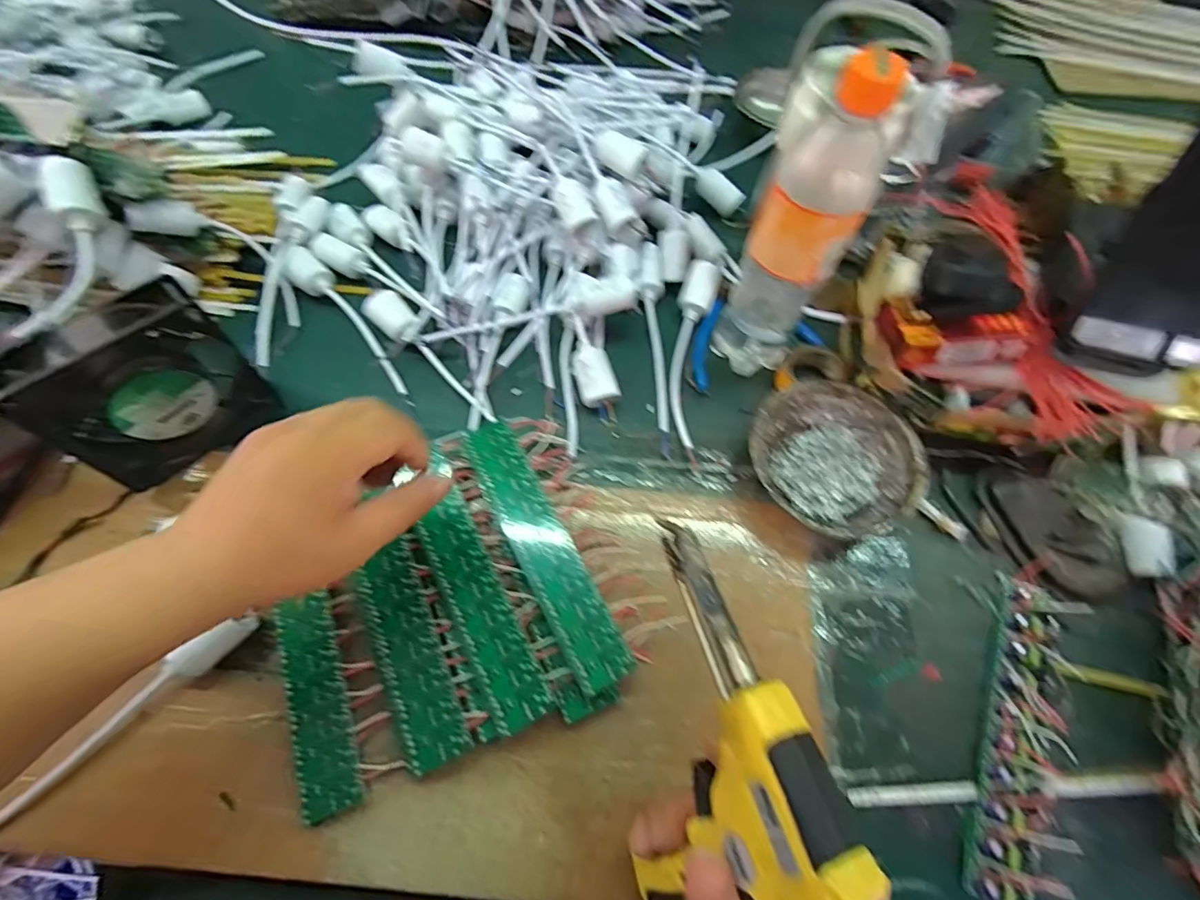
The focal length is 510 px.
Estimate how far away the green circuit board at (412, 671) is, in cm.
32.7
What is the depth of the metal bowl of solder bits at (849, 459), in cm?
39.8
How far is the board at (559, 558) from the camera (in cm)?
35.5
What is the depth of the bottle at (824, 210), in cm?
35.9
